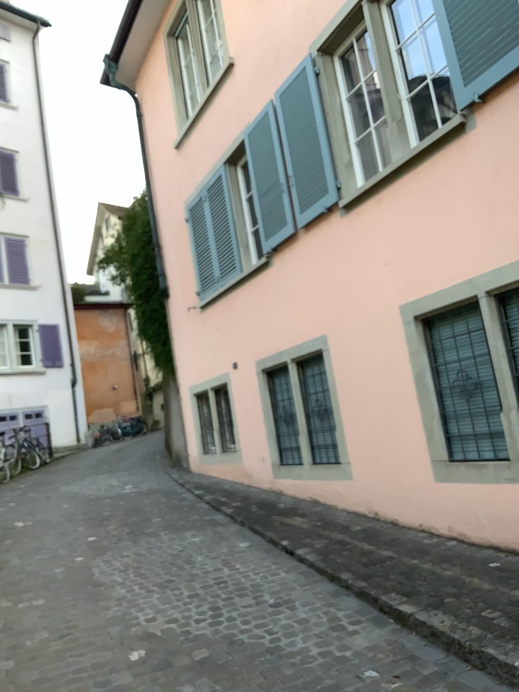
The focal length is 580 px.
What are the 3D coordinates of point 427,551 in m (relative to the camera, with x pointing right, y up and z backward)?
(1.16, -1.44, -4.05)

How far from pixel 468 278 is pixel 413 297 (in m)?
0.52

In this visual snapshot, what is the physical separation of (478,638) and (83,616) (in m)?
2.40

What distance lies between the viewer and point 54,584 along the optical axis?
14.4 feet

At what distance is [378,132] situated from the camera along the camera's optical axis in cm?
483

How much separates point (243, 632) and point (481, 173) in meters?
3.25

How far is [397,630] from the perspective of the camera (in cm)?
317

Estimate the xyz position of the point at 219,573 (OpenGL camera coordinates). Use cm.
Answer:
(-31, -170, -433)

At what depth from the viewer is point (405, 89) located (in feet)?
14.8

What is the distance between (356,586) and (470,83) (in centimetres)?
337

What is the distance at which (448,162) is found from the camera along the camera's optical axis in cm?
414

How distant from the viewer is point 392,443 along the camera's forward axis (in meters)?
4.95

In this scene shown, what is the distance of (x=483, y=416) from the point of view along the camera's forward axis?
13.5ft

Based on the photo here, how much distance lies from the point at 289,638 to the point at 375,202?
336 cm

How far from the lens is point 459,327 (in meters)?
4.31

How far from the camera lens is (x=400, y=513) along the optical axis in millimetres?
4902

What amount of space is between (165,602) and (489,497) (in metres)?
2.32

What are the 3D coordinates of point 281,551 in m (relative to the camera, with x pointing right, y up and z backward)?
(0.17, -1.68, -4.72)
